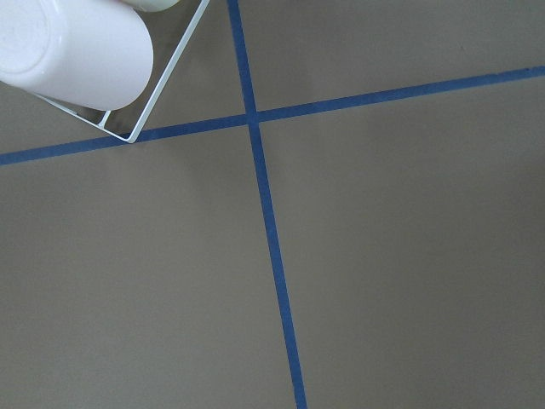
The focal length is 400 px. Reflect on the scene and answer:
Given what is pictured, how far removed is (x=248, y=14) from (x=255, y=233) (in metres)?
0.201

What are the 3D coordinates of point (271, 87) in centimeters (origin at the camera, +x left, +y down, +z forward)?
(0.2, -11.0, 36.5)

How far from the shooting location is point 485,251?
0.377 metres

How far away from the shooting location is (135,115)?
0.357 meters

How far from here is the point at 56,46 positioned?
0.658 ft

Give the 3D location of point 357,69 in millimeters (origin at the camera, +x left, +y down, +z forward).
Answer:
(-78, -127, 368)

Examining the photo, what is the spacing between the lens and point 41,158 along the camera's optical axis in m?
0.358

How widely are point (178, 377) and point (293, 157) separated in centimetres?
23.0

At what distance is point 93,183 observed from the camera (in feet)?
1.182

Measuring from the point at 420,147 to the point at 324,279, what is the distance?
0.153 m

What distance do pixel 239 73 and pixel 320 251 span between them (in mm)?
181

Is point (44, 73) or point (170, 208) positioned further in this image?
point (170, 208)

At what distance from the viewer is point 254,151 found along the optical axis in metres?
0.366

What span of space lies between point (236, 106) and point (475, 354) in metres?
0.327

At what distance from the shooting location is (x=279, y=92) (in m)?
0.365

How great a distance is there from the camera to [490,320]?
37.9cm

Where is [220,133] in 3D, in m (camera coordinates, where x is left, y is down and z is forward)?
(0.049, -0.068, 0.364)

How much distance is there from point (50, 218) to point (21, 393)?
16.4 cm

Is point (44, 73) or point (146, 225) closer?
point (44, 73)

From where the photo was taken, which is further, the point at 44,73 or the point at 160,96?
the point at 160,96

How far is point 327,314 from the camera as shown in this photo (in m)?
0.372
